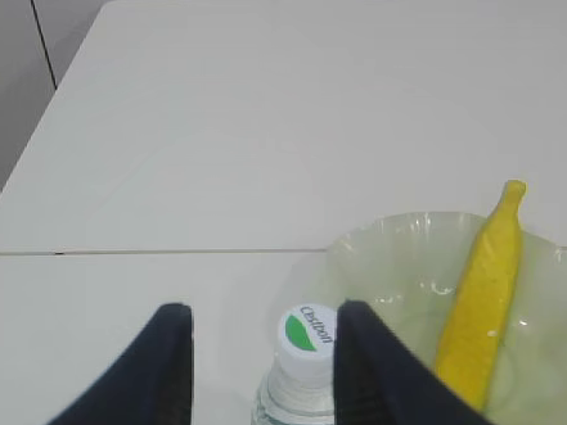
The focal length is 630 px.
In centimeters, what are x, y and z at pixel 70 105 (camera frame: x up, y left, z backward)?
(13.4, 26.7, -77.6)

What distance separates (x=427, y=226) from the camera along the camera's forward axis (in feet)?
1.727

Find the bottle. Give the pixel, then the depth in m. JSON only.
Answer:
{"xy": [304, 408], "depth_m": 0.300}

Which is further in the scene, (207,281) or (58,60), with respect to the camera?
(58,60)

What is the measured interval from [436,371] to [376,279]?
0.329 ft

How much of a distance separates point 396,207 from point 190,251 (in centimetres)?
20.5

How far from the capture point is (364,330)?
107 mm

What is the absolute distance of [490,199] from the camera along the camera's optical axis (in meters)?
0.633

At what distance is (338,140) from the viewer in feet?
2.344

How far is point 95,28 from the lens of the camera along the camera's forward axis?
94.5 centimetres

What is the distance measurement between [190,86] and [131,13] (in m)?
0.267

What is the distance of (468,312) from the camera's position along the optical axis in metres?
0.477

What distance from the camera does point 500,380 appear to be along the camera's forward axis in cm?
47.0

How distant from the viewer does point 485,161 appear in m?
0.682

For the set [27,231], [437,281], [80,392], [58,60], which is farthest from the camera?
[58,60]

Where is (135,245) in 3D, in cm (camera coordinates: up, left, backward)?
(-3.1, 13.7, -58.3)

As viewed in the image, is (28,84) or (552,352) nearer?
(552,352)

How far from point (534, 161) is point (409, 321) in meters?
0.272
